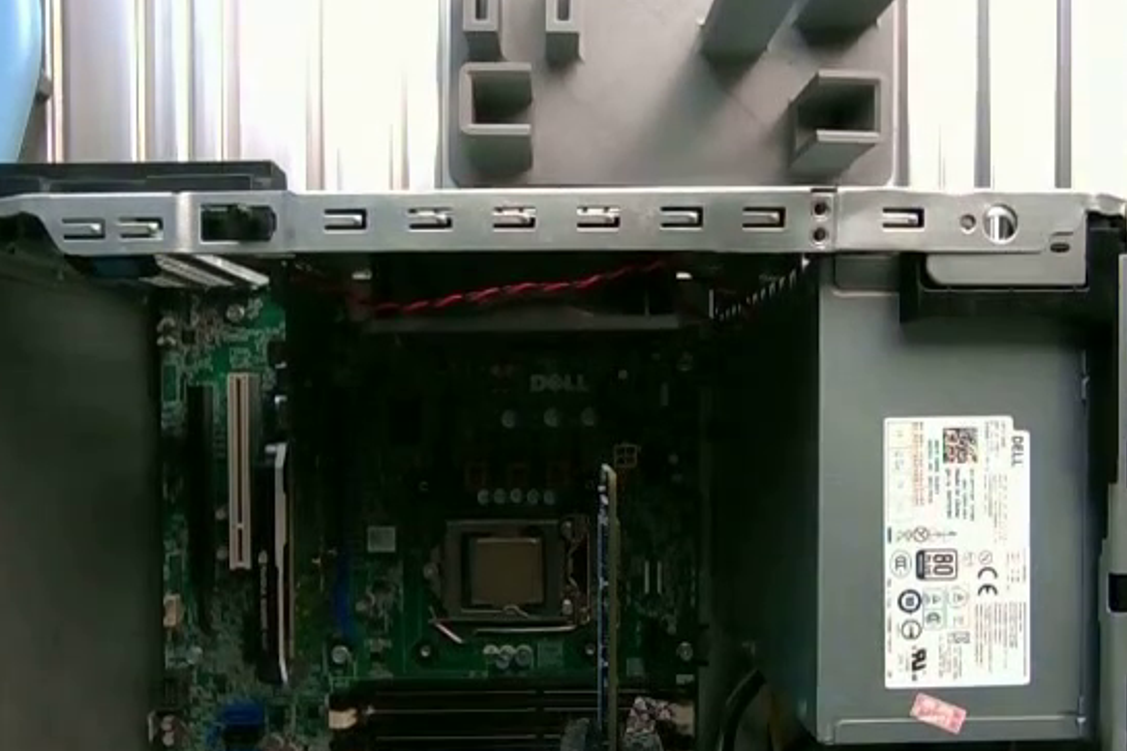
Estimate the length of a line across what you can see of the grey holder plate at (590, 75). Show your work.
Real span ≈ 21.0 cm
Edges: (445, 56), (894, 56)
Span in the image = 894 − 445 = 449 px
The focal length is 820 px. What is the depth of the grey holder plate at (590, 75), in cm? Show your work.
Distance = focal length × real span ÷ span in the image = 820 × 21.0 ÷ 449 = 38.4 cm
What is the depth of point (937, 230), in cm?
21.8
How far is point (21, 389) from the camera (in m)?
0.277
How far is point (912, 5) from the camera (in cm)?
38.4
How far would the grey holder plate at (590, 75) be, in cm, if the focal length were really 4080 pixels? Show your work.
Distance = focal length × real span ÷ span in the image = 4080 × 21.0 ÷ 449 = 190.8 cm
